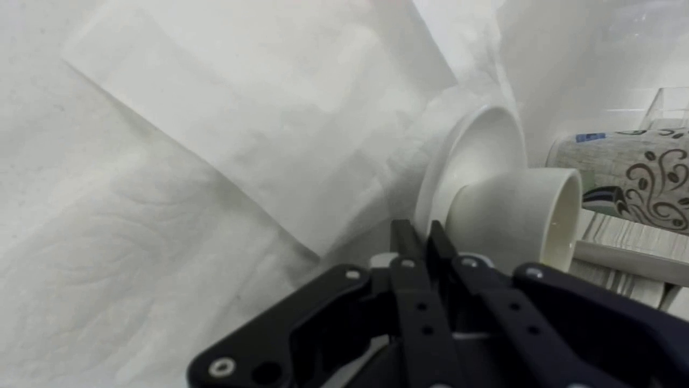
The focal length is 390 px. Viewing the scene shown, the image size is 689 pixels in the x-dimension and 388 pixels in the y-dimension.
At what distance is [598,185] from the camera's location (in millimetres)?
311

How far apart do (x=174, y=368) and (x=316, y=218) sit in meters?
0.078

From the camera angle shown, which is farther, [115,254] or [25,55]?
[115,254]

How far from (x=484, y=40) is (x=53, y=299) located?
0.786 feet

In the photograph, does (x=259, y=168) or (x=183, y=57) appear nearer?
(x=183, y=57)

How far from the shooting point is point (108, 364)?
0.419 ft

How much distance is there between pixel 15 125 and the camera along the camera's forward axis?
0.104 meters

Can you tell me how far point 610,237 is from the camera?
1.240ft

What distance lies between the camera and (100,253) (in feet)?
0.394

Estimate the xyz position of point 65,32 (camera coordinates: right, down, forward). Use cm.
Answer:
(-7.6, -4.4, 10.7)

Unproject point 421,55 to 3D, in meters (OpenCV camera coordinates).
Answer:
(0.037, -0.069, 0.196)

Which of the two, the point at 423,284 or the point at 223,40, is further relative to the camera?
the point at 223,40

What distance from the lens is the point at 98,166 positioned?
0.385ft

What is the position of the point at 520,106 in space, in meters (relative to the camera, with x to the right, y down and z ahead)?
(0.125, -0.064, 0.284)

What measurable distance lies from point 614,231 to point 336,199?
1.102 ft

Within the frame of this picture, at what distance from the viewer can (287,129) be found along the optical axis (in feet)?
0.505

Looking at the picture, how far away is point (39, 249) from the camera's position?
0.110m

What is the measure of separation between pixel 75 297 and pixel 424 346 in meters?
0.104

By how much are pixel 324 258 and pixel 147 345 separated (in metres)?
0.078

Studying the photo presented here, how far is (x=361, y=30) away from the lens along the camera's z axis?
0.560 feet

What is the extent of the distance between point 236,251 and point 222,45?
0.074 metres

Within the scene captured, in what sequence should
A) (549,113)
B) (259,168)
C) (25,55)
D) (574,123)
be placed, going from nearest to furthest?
1. (25,55)
2. (259,168)
3. (549,113)
4. (574,123)

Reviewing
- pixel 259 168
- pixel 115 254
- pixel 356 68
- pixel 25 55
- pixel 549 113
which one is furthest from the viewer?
pixel 549 113
